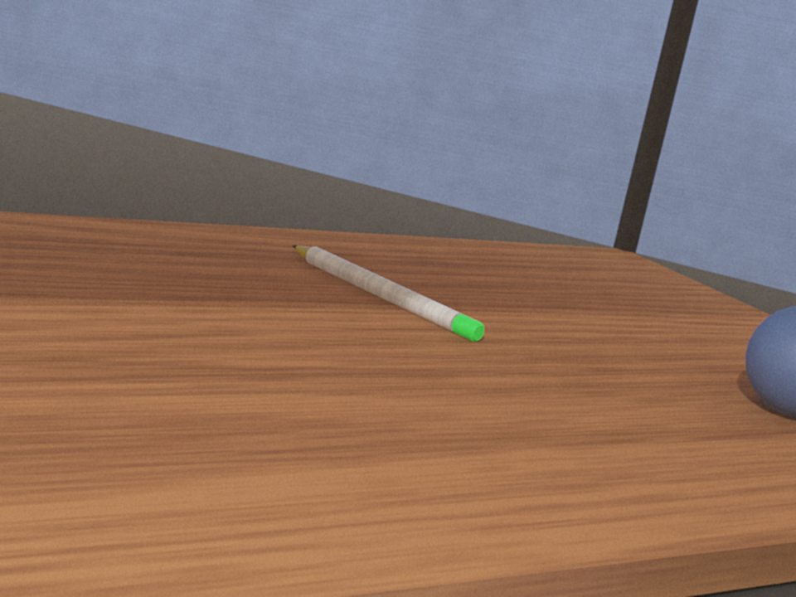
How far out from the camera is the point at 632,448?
35.3cm

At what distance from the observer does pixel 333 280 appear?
474 millimetres

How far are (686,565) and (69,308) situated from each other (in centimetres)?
21.0

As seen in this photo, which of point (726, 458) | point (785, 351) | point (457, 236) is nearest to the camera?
point (726, 458)

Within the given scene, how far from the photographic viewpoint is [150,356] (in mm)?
352

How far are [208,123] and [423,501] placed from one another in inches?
99.95

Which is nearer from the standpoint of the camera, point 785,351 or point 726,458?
point 726,458

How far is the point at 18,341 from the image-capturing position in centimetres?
34.4

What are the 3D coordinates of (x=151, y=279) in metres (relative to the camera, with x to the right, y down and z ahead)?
(-0.091, -0.007, 0.428)

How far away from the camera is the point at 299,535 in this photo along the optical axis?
0.858 ft

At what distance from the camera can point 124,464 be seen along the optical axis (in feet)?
0.915

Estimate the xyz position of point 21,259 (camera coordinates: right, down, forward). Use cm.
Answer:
(-13.7, -1.4, 42.2)

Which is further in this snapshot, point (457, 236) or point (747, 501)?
point (457, 236)

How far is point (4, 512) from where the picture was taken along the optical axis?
0.247 metres

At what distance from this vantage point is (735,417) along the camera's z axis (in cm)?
40.0

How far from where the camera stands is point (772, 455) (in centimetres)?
37.0

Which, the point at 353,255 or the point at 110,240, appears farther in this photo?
the point at 353,255

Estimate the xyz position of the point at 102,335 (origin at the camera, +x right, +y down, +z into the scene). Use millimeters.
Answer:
(-92, 12, 362)

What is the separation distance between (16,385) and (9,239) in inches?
5.80

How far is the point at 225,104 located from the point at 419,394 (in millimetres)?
2451

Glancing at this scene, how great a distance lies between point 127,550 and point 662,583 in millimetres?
132

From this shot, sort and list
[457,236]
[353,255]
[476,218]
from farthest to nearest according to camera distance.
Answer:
[476,218], [457,236], [353,255]

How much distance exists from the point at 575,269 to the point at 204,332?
249 millimetres
